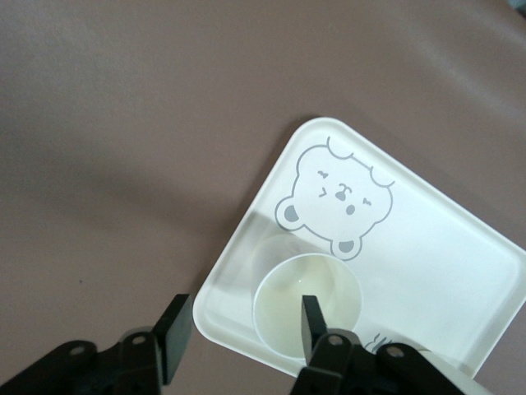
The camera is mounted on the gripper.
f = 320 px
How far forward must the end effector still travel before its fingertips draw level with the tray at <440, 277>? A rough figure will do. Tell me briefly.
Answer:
About 6 inches, forward only.
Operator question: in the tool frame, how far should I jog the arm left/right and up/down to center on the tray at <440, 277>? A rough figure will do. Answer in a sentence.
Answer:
It's 7 inches to the right and 1 inch down in the gripper's frame.
